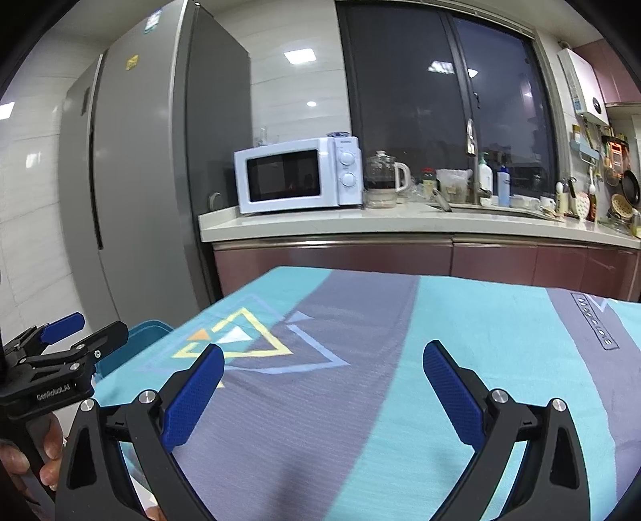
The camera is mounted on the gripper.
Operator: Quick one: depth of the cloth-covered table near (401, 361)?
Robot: From the lens, the cloth-covered table near (401, 361) is about 23.5 cm away.
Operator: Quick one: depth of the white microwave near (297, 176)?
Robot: From the lens, the white microwave near (297, 176) is about 79.1 cm away.
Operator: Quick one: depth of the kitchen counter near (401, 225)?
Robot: From the lens, the kitchen counter near (401, 225) is about 60.9 cm away.
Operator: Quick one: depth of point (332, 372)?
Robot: From the lens, point (332, 372) is about 23.0 cm away.
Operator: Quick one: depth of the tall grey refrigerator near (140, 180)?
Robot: From the lens, the tall grey refrigerator near (140, 180) is about 56.0 cm away.
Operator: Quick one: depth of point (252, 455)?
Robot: From the lens, point (252, 455) is about 14.3 cm away.
